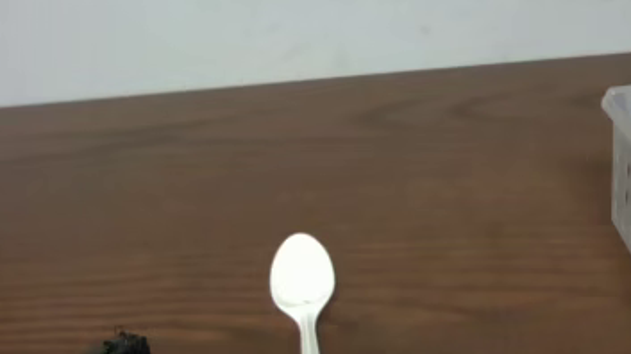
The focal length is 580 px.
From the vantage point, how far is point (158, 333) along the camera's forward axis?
0.349m

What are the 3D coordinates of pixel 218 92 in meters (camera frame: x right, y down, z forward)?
(-0.097, -0.089, 0.631)

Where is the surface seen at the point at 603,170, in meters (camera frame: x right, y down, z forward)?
(0.212, -0.004, 0.399)

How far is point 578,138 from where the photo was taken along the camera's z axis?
17.38 inches

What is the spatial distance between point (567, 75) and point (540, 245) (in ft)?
0.857

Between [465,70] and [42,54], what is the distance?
435 mm

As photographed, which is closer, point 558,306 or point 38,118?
point 558,306

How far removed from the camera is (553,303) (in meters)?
0.307

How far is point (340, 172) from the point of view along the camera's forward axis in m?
0.458

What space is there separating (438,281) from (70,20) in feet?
1.559

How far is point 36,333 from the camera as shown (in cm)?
36.9

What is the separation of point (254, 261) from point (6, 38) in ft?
1.376

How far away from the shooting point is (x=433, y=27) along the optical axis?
575 mm

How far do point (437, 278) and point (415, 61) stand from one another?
31.4 centimetres

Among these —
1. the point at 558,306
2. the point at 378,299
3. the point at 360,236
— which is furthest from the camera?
the point at 360,236

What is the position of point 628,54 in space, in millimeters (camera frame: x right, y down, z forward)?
(325, -128, 556)

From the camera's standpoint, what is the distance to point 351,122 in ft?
1.724

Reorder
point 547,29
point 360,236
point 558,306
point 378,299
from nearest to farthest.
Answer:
point 558,306 < point 378,299 < point 360,236 < point 547,29

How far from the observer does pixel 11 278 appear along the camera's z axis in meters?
0.419

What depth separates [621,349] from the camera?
273 mm

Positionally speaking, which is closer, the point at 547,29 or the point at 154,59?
the point at 547,29

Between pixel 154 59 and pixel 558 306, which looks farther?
pixel 154 59

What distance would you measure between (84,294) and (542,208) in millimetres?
298
